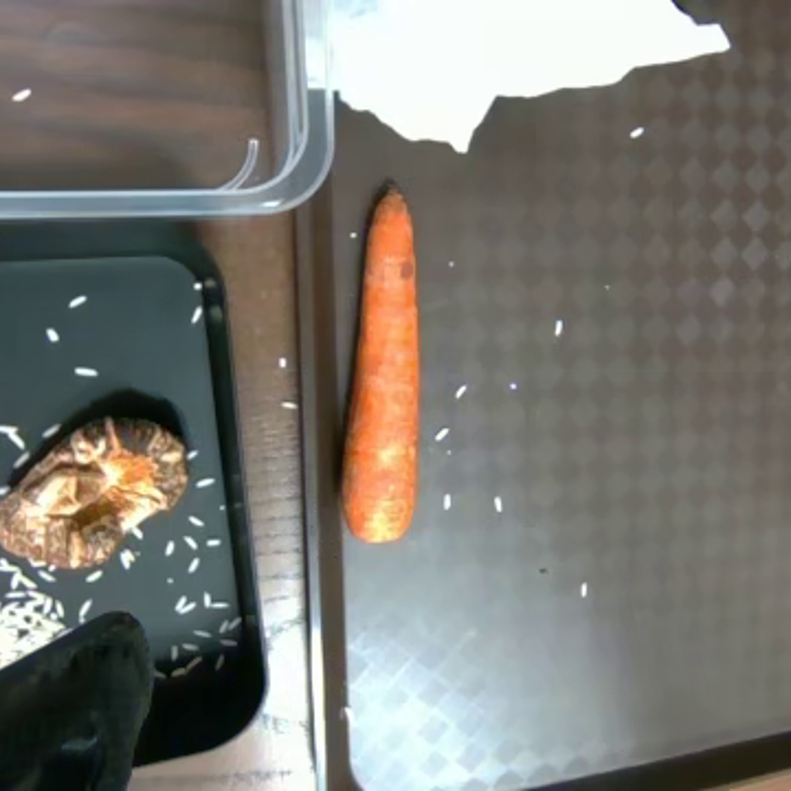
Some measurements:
the black tray at <23, 266> offset from the jaw tips along pointing direction:
0.172 m.
the carrot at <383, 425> axial distance ahead of gripper:
0.172 m.
tool-frame up/down offset to the black tray at <23, 266>:
Up 0.004 m.
L/R of the black tray at <23, 266> w.r.t. gripper:
Left.
the carrot left or right of hand:
Left.
